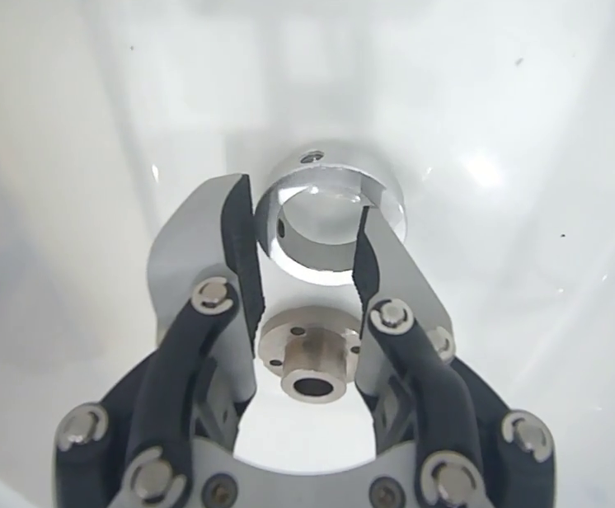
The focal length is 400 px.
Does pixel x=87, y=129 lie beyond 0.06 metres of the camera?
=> yes
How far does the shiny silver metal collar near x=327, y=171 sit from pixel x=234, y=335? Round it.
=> 0.06 metres
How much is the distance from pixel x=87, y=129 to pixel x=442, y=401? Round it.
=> 0.13 metres
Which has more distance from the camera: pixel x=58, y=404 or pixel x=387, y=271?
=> pixel x=58, y=404
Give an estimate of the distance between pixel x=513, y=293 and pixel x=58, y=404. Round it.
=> 0.22 metres
